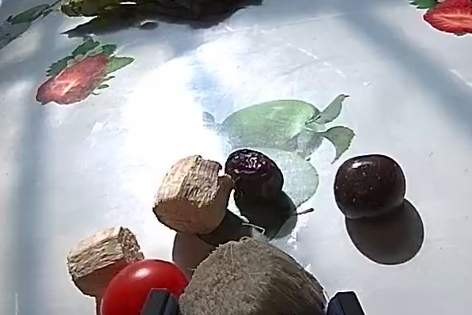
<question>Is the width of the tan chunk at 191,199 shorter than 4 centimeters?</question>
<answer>yes</answer>
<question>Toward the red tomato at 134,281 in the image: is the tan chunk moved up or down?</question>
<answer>down</answer>
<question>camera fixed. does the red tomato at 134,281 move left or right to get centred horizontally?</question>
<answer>right</answer>
